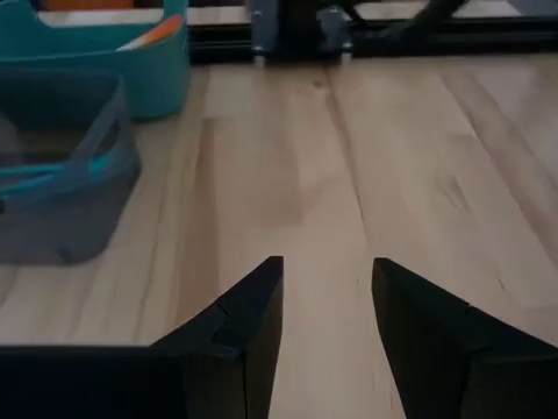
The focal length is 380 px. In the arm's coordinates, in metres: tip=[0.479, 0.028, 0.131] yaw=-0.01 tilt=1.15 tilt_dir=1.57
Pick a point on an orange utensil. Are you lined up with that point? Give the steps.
Orange utensil: pixel (152, 32)
Spot straight below the gripper: below the image
Gap right in the image ≈ -0.171 m
Gap up in the image ≈ 0.362 m
Image right, in the arm's axes = (cos(yaw), sin(yaw)) = (cos(-0.01), sin(-0.01)) = (1.000, -0.010)
Image up, in the arm's axes = (-sin(yaw), cos(yaw)) = (0.010, 1.000)
Move = gap right · image right + gap up · image up = -0.171 · (1.000, -0.010) + 0.362 · (0.010, 1.000) = (-0.167, 0.364) m
New position = tip + move = (0.479, 0.028) + (-0.167, 0.364) = (0.312, 0.392) m
Distance to move = √((-0.167)² + 0.364²) = 0.400 m
Lined up (within 0.02 m)? 0.400 ≥ 0.02, so no
